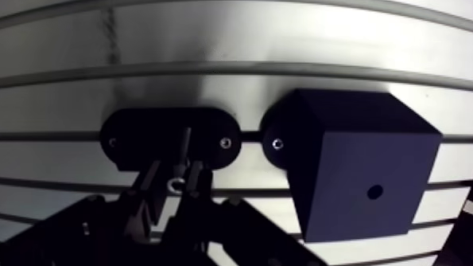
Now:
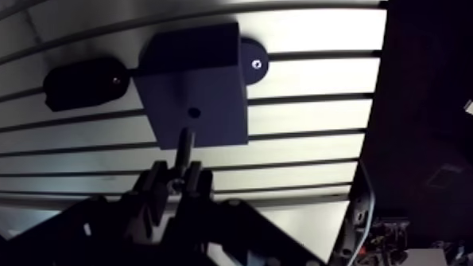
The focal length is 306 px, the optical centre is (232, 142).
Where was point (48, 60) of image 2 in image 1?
[118, 94]
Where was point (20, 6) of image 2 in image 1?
[103, 2]
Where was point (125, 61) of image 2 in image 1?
[240, 119]
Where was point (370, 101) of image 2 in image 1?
[467, 189]
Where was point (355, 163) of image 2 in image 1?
[434, 257]
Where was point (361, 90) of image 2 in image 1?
[462, 177]
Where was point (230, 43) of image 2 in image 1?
[405, 111]
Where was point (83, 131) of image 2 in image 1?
hidden
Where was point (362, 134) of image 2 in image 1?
[452, 225]
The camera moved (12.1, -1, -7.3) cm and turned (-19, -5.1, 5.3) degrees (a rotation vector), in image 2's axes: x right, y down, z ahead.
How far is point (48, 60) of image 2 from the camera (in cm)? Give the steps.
Same point in image 1: (118, 94)
Lens distortion: too large to triangulate
Estimated depth ≈ 26.6 cm
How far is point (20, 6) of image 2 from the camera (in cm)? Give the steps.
Same point in image 1: (103, 2)
Lens distortion: too large to triangulate
Estimated depth ≈ 22.5 cm
